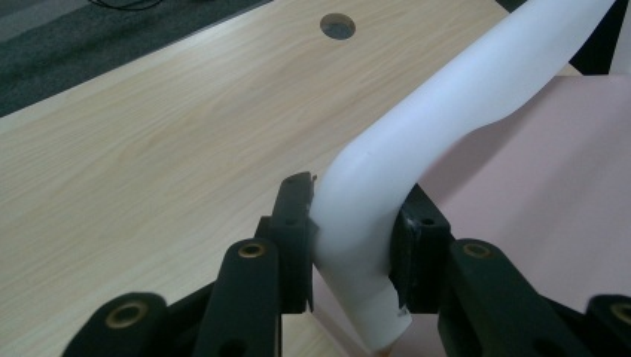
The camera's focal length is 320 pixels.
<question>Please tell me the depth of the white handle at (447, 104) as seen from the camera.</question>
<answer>9.1 centimetres</answer>
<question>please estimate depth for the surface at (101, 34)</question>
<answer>115.3 centimetres</answer>
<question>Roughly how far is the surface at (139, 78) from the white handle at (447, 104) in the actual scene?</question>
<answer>38.9 centimetres</answer>
